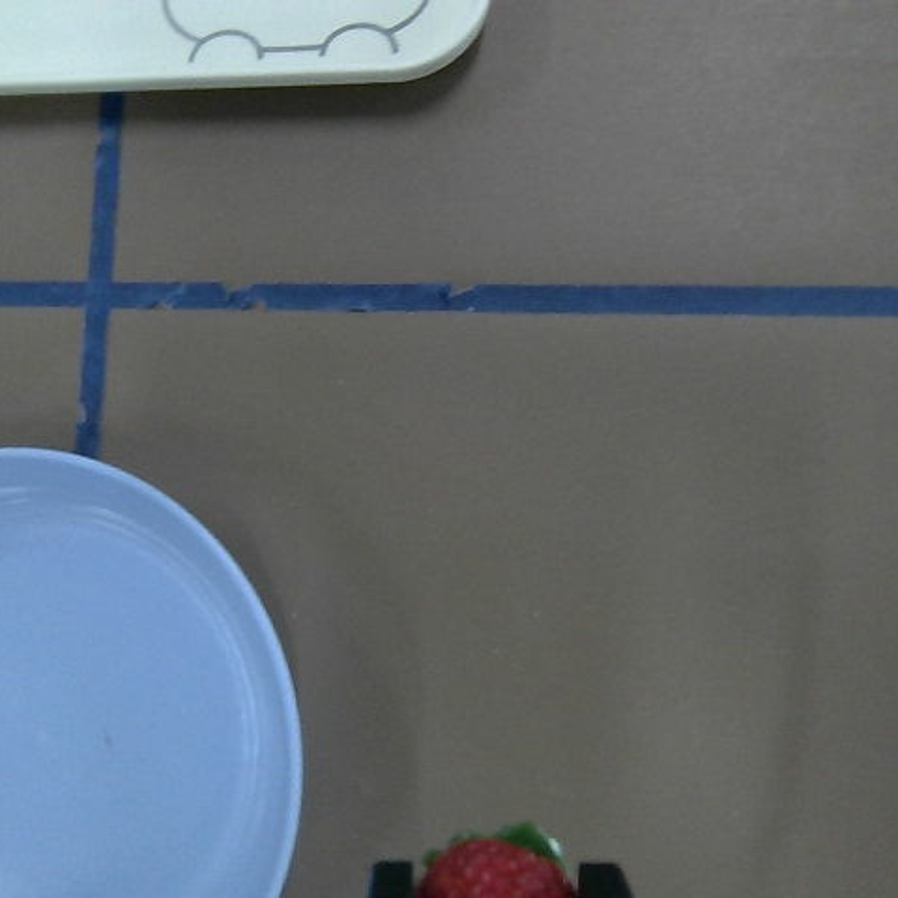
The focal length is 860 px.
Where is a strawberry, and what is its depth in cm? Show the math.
Pixel: (515, 861)
Opposite edges: (429, 860), (560, 860)
Apparent size = 560 - 429 = 131 px
True size ≈ 2.4 cm
Depth = focal length · true size / apparent size = 860 · 2.4 / 131 = 15.8 cm
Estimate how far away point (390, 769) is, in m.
0.288
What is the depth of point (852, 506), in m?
0.273
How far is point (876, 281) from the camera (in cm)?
27.7
